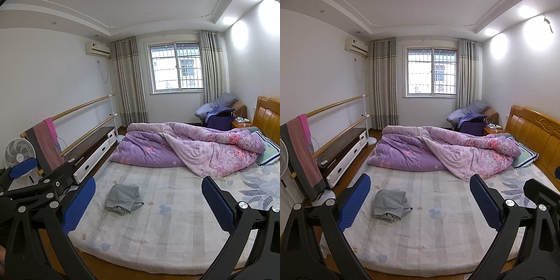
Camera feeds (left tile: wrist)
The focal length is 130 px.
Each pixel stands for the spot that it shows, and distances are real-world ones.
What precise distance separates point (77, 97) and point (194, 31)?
317.7 centimetres

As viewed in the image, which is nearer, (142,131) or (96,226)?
(96,226)

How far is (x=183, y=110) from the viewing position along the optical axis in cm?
324.5

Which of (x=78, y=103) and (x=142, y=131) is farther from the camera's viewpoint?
(x=78, y=103)

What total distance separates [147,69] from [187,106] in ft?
4.67

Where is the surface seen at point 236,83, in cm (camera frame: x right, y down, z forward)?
(212.7, -127.6, 216.5)

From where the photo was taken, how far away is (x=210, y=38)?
2.19 metres

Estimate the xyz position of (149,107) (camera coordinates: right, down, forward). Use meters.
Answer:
(0.246, -0.875, 3.483)

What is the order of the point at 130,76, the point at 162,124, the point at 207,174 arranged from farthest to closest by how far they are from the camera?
the point at 130,76, the point at 162,124, the point at 207,174

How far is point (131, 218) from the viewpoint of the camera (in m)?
0.77

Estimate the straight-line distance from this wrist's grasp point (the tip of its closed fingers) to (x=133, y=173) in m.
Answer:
1.13

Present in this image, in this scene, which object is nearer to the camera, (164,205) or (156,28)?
(164,205)

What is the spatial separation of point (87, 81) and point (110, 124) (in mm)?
1141

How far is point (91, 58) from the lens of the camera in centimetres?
246.1

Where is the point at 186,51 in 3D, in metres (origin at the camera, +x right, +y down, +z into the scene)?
(1.184, -2.318, 2.756)

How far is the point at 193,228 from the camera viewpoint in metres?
0.61

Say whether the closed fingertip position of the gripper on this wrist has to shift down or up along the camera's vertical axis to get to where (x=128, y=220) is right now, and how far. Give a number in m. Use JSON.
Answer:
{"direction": "down", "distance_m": 0.491}

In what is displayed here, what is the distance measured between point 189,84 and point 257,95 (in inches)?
75.34

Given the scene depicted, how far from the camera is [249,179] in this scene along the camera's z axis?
815 mm

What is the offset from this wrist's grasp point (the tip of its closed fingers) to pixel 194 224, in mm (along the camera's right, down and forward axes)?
(312, 476, 508)

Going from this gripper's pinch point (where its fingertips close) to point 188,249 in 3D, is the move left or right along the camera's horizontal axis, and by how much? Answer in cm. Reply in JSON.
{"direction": "right", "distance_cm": 24.3}

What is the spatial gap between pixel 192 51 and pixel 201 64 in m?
0.43

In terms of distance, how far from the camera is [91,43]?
2145 millimetres

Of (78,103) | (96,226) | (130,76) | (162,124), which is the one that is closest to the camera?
(96,226)

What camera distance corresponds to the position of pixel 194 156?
44.69 inches

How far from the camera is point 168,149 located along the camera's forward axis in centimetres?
134.9

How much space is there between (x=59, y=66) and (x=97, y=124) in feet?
5.07
